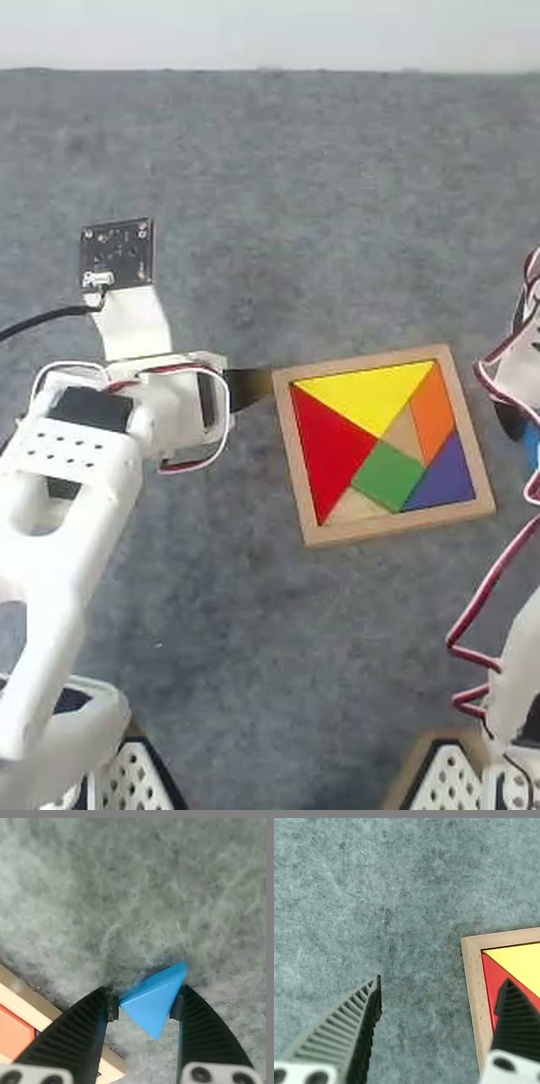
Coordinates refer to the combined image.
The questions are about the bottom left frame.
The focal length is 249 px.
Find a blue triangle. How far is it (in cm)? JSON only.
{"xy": [152, 997], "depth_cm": 11.0}
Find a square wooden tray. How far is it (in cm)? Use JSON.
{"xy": [14, 995], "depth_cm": 10.9}
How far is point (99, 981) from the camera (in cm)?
11.7
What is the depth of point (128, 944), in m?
0.105
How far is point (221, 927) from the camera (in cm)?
10.2
